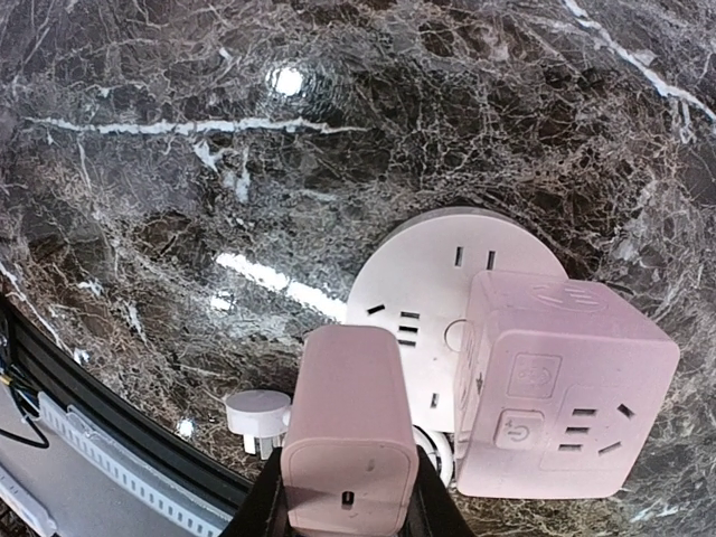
[request] How distant is the surface at (113, 242) from the surface at (453, 219), in cm? Number only.
[reply] 20.9
[request] Can you tell if the surface at (476, 182) is closer to the camera than the surface at (453, 219)? (yes/no)
[reply] No.
[request] The surface at (113, 242) — depth, in cm? Number only.
[reply] 21.9
[request] What is the distance between the surface at (38, 468) and the surface at (25, 399), measured point to point, in cm? Number only.
[reply] 14.2
[request] Which is more close to camera, the surface at (25, 399) or the surface at (609, 443)?
[reply] surface at (609, 443)
